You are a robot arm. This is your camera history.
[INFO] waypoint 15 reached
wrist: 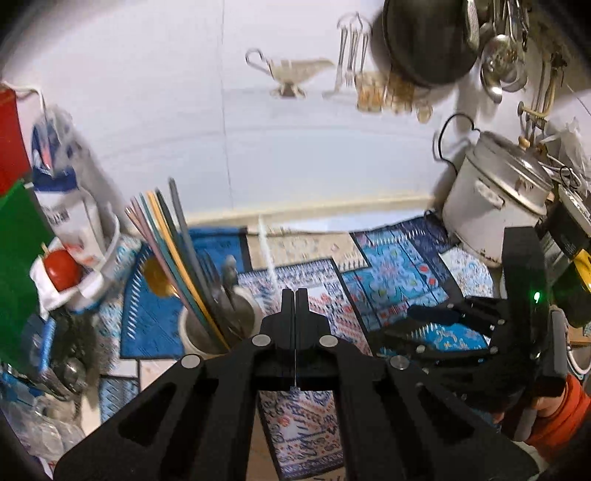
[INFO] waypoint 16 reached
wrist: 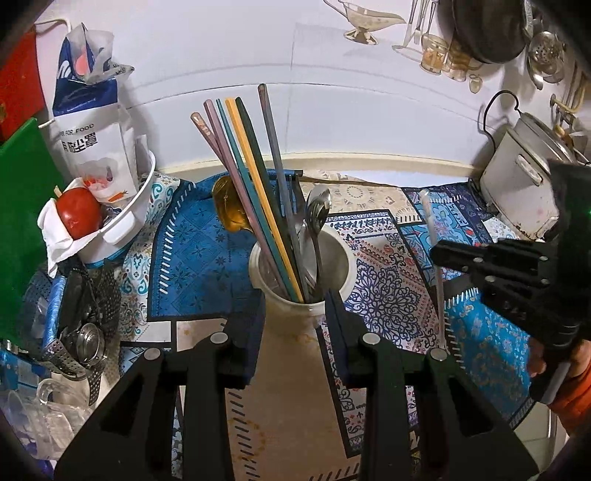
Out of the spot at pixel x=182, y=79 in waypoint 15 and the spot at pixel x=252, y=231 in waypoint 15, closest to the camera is the spot at pixel x=182, y=79 in waypoint 15.
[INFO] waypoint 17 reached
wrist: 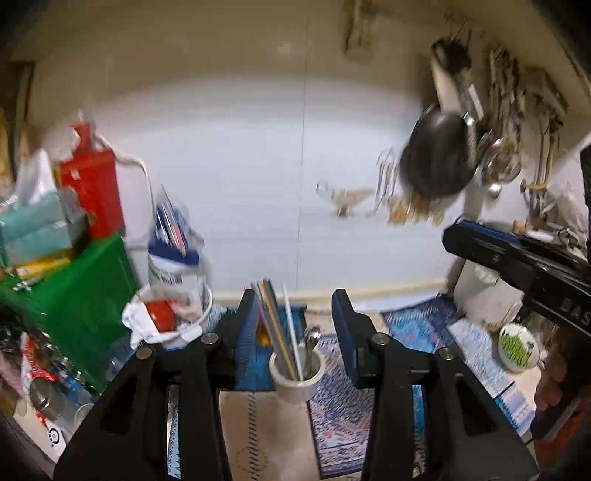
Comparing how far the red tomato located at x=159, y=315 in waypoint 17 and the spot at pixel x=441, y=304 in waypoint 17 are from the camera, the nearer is the red tomato located at x=159, y=315 in waypoint 17.
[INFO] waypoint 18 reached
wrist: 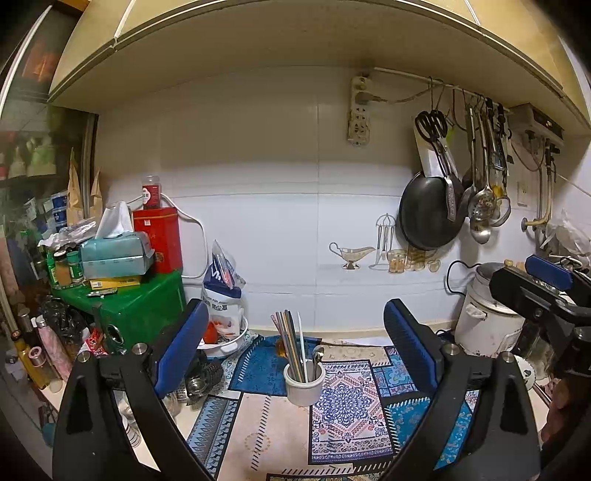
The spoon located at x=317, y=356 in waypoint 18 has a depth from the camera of 487 mm.
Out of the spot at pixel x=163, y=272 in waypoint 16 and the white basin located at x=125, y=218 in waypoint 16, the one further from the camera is the spot at pixel x=163, y=272 in waypoint 16.
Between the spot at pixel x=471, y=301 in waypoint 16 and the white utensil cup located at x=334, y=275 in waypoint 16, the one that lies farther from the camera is the spot at pixel x=471, y=301 in waypoint 16.
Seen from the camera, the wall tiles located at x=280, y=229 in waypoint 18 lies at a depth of 634 mm.
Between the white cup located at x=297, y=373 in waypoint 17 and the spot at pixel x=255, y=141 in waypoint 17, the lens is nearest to the white cup located at x=297, y=373 in waypoint 17.
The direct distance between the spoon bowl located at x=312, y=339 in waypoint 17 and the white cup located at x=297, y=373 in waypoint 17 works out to 72 mm.
